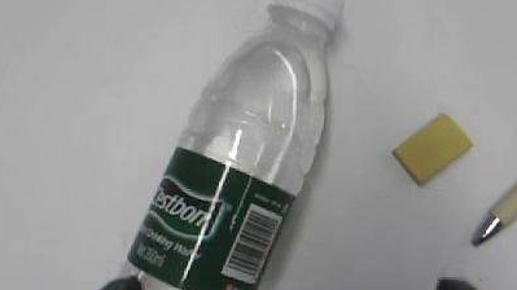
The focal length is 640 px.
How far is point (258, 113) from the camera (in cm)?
27.1
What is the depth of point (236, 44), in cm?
32.7
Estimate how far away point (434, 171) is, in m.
0.303
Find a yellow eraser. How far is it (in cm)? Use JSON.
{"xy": [441, 141], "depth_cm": 30.4}
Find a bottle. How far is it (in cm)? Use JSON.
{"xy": [244, 154], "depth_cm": 26.3}
